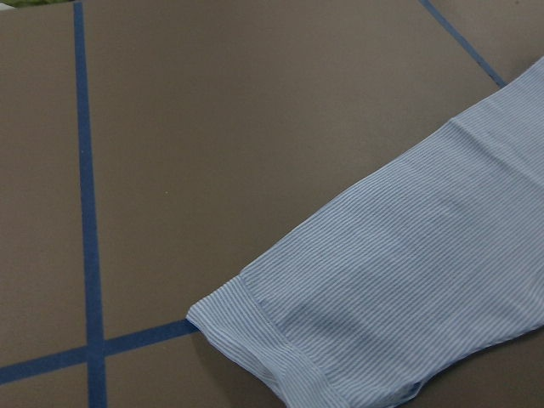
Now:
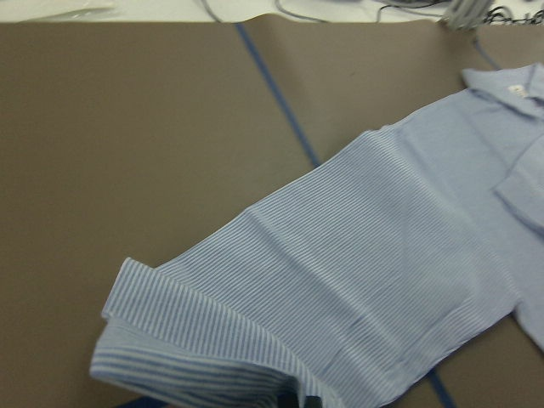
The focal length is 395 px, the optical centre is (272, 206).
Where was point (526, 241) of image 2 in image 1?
out of view
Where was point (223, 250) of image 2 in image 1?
[436, 155]
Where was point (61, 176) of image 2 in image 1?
[286, 99]
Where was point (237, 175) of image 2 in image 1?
[432, 94]
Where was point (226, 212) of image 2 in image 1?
[430, 124]
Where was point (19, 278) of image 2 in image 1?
[278, 173]
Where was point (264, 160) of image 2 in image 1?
[454, 81]
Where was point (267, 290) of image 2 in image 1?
[484, 187]
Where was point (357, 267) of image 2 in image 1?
out of view
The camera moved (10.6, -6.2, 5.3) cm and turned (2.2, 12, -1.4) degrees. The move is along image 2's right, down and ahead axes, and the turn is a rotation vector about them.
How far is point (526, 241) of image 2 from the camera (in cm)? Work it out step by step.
Match in image 1: out of view, so can't triangulate
Depth ≈ 39.8 cm
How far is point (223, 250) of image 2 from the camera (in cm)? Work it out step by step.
Match in image 1: (436, 155)
Lens distortion: small
Corrected for the turn = (436, 155) rotated by (-2.2, -12, 1.4) degrees = (346, 176)
Disparity in x = 346 − 223 = 123 px
Pixels from centre = 346 − 272 = 74 px
Depth = (focal length × move right − pixels from centre × move ahead) / disparity = (395 × 10.6 − 74 × 5.3) / 123 = (4187 − 392.2) / 123 = 3794.8 / 123 = 30.9 cm
